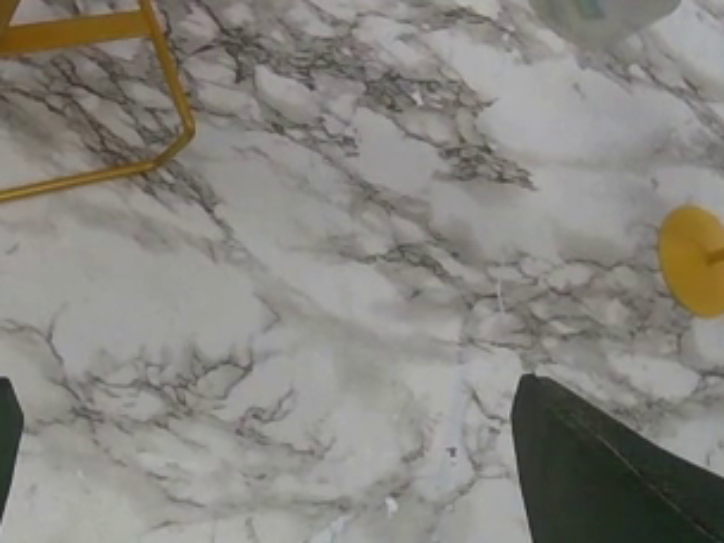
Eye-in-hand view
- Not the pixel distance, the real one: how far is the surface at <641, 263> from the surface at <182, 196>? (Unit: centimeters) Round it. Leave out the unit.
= 31
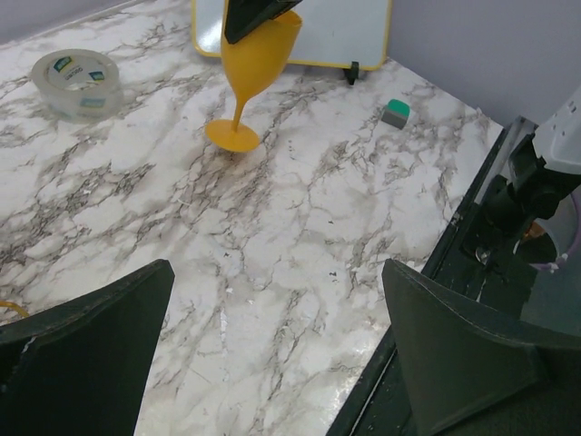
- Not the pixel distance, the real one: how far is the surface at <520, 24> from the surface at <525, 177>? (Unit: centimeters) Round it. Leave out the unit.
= 37
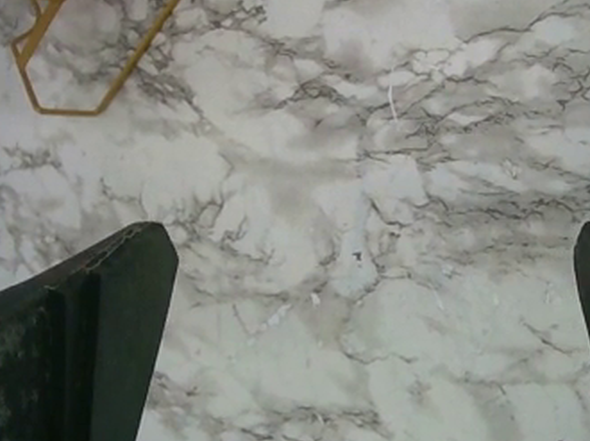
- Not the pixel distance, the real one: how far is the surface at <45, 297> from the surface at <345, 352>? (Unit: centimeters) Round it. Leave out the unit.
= 35
